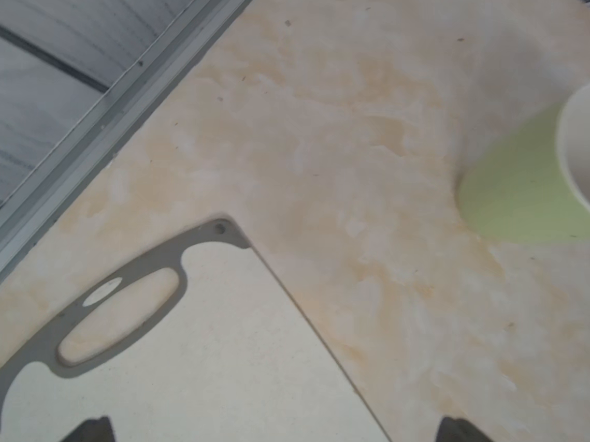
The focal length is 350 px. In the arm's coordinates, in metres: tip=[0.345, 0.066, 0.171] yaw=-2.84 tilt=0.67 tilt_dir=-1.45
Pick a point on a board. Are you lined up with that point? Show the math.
Board: pixel (213, 414)
Where the gripper would land if lowered straight down: (230, 345)
Error right in the picture ≈ -0.012 m
Error up in the picture ≈ -0.042 m
Picture right, in the arm's axes = (cos(yaw), sin(yaw)) = (cos(-2.84), sin(-2.84)) = (-0.955, -0.297)
Picture up, in the arm's axes = (-sin(yaw), cos(yaw)) = (0.297, -0.955)
Move = error right × picture right + error up × picture up = -0.012 × (-0.955, -0.297) + (-0.042) × (0.297, -0.955) = (-0.001, 0.044) m
Target = tip + move = (0.345, 0.066) + (-0.001, 0.044) = (0.344, 0.110) m
Length of the move = √((-0.001)² + 0.044²) = 0.044 m
Lined up (within 0.02 m)? 0.044 ≥ 0.02, so no
